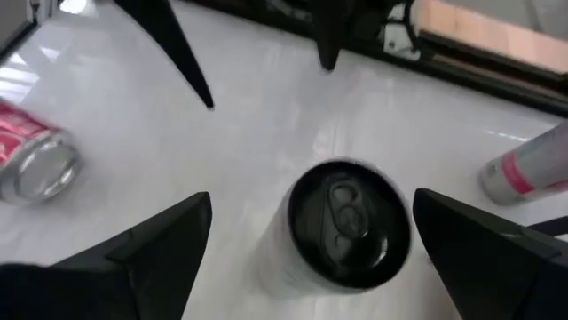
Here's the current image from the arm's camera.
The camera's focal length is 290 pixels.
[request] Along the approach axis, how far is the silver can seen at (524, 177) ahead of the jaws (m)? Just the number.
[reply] 0.171
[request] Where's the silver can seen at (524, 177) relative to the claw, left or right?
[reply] right
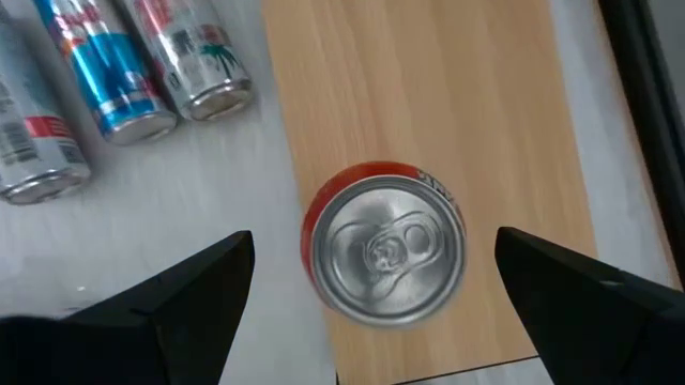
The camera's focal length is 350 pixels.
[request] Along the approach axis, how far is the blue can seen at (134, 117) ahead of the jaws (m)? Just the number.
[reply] 0.149
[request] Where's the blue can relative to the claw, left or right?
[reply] left
